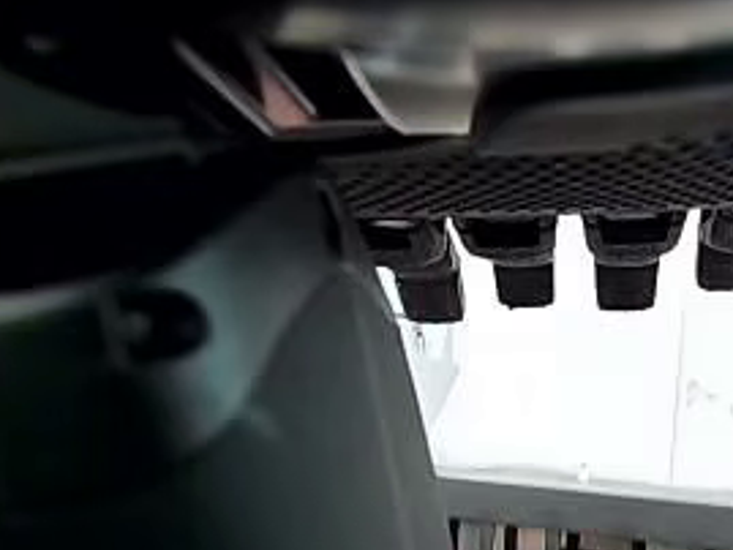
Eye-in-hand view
Distance from camera: which is greater, the spot at pixel (x=565, y=407) or the spot at pixel (x=393, y=382)? The spot at pixel (x=565, y=407).
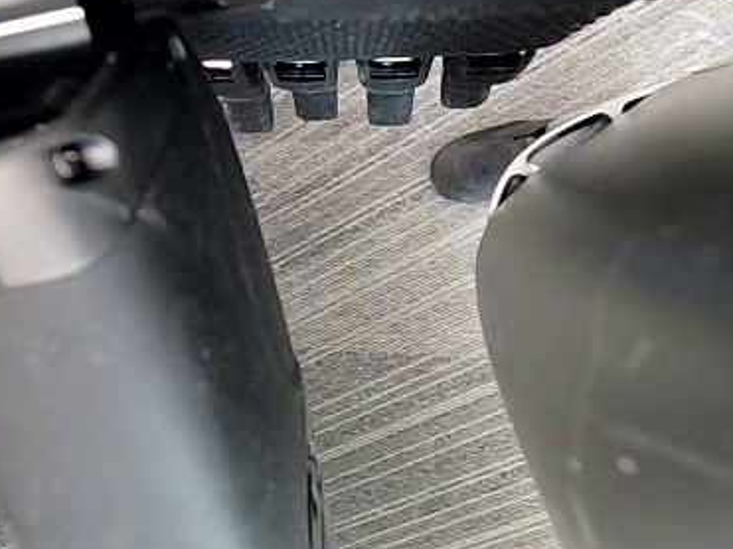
Distance from camera: which is greater, the spot at pixel (x=208, y=465) or the spot at pixel (x=649, y=261)? The spot at pixel (x=649, y=261).
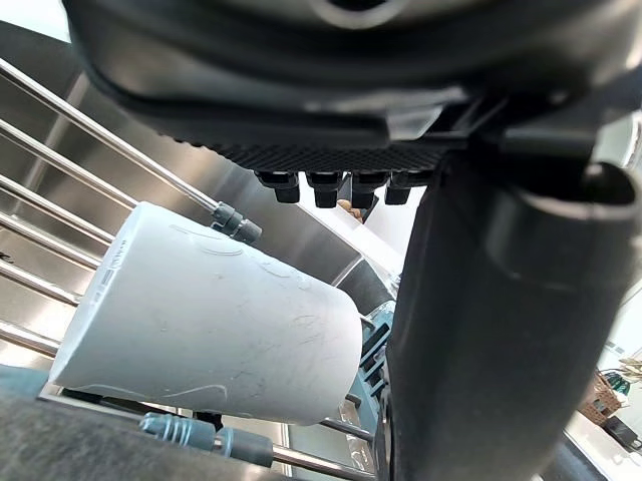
Distance from camera: which is greater, the spot at pixel (x=147, y=382) or the spot at pixel (x=256, y=165)? The spot at pixel (x=147, y=382).
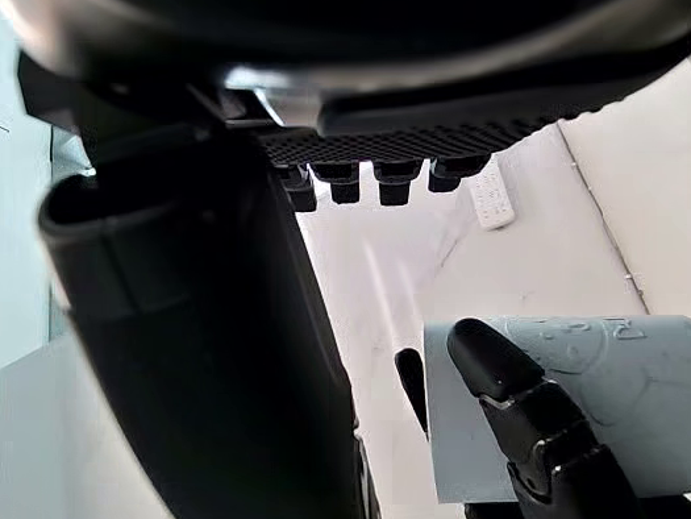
Distance from camera: which is greater, the spot at pixel (x=562, y=465) or the spot at pixel (x=687, y=62)? The spot at pixel (x=687, y=62).
